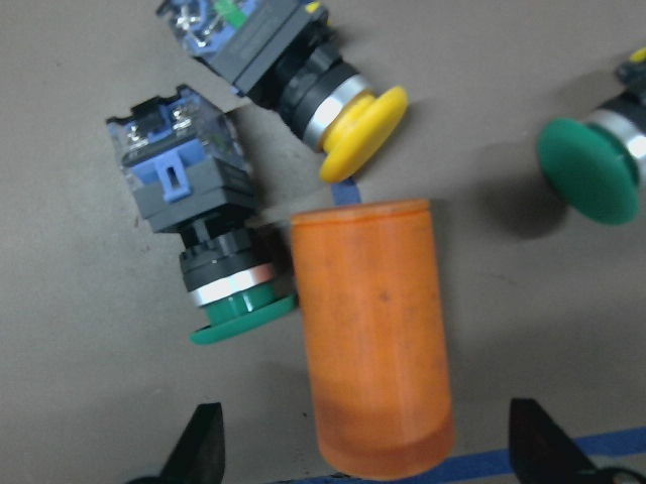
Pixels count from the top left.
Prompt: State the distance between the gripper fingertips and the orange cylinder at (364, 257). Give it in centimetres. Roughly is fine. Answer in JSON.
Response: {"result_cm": 6}

